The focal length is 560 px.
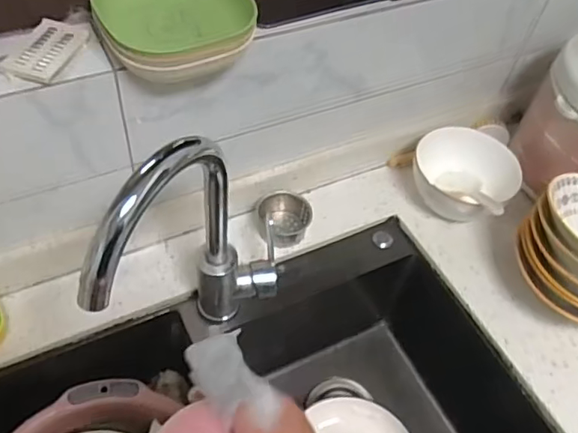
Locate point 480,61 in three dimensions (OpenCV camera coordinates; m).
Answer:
(0.284, -0.230, 0.830)

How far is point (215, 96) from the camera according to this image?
61.8 centimetres

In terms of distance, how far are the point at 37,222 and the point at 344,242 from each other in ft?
1.326

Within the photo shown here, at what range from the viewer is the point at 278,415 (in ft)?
1.293

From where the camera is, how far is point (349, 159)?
0.832 meters

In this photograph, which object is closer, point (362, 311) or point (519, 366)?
point (519, 366)

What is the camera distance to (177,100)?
60.2cm

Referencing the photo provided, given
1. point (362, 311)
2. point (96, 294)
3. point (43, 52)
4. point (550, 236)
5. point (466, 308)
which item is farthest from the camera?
point (362, 311)

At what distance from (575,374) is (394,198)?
12.91 inches

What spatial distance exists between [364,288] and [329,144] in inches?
10.72

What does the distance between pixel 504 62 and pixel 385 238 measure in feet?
1.082

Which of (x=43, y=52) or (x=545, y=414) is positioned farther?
(x=545, y=414)

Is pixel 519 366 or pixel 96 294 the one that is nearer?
pixel 96 294

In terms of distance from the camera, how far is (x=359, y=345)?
2.920 ft

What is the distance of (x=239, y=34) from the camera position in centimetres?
53.7

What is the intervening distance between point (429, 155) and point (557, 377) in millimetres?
342

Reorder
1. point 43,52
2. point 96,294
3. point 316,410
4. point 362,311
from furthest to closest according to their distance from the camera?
point 362,311 > point 316,410 > point 43,52 > point 96,294

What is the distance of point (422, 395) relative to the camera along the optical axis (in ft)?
2.778

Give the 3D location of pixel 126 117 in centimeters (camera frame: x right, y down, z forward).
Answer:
(-17.1, -10.4, 58.4)

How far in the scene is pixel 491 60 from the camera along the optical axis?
83.3cm

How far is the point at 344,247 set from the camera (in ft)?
2.613

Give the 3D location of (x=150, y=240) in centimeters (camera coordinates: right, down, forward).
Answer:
(-18.4, 3.2, 73.3)

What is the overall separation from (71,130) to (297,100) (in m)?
0.270
